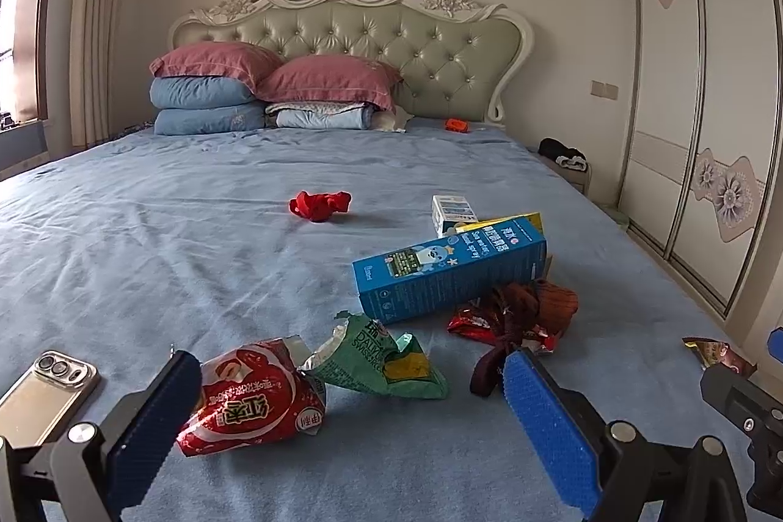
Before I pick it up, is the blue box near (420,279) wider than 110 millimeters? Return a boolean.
false

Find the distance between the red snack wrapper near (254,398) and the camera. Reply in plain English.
Close to 210 millimeters.

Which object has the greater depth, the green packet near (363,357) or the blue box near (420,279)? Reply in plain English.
The blue box is deeper.

